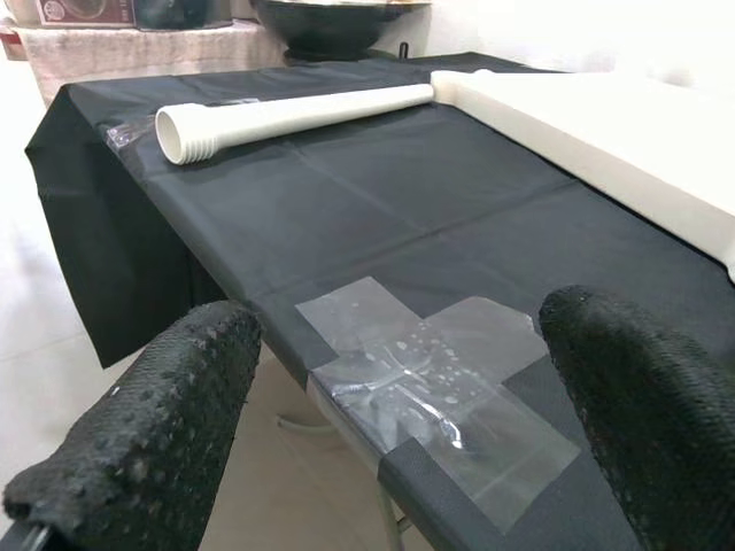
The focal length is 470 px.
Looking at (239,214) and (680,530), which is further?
(239,214)

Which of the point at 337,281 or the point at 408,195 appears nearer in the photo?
the point at 337,281

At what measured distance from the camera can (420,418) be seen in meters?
0.21

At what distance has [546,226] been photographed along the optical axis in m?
0.37

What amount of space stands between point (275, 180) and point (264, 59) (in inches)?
36.90

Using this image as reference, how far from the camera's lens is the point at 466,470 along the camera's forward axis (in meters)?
0.19

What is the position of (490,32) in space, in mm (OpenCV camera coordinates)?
(278, -586, 1056)

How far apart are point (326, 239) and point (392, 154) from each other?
7.16 inches

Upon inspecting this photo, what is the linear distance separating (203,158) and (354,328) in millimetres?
253

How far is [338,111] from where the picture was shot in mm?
497

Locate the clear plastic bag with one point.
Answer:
[432, 372]

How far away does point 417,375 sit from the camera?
232 millimetres

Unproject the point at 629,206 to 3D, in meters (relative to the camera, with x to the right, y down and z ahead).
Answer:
(0.256, -0.078, 0.452)

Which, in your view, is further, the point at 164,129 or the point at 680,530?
the point at 164,129

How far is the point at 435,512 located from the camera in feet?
0.58

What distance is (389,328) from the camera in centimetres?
25.9

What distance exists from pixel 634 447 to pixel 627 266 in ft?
0.98

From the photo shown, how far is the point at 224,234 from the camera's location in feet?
1.08
